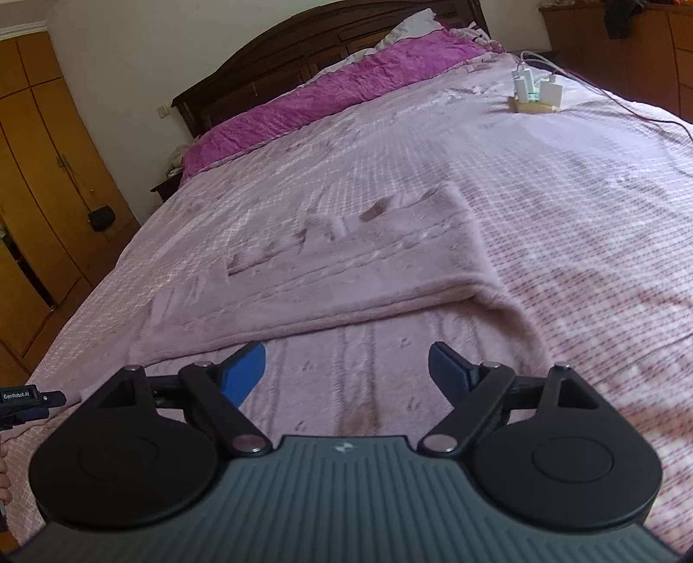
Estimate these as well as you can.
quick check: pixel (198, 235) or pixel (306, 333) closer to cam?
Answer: Pixel (306, 333)
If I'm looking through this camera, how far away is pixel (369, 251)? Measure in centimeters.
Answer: 31.5 cm
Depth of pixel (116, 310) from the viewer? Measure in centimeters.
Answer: 52.0 cm
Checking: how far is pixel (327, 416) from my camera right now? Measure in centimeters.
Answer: 19.3 cm
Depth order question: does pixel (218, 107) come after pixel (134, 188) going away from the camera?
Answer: No
